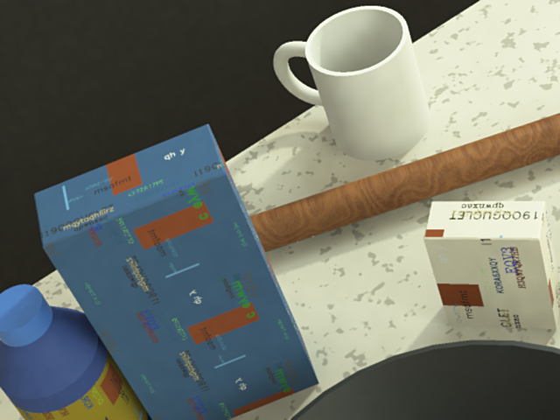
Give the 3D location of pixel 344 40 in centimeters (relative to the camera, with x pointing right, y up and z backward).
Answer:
(4.3, 11.2, -80.9)

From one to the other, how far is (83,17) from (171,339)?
1.577 ft

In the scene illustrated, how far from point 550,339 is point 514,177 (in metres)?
0.128

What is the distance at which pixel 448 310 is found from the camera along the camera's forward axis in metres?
0.686

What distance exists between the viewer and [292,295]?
0.746m

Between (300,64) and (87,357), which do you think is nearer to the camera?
(87,357)

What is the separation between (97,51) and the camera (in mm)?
1070

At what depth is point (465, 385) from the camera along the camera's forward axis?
637 mm

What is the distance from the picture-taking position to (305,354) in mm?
675

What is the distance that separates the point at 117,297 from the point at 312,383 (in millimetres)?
142

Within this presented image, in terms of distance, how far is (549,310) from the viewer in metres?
0.663

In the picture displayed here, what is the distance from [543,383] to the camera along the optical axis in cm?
62.0

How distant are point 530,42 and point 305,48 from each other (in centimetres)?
16.7

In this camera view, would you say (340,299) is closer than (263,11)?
Yes

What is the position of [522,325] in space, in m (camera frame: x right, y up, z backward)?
(0.135, -0.065, -0.680)

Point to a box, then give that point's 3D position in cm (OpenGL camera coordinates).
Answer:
(177, 281), at (-5.1, -3.6, -61.2)

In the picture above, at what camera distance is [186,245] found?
1.959 ft

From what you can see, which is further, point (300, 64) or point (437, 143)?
point (300, 64)
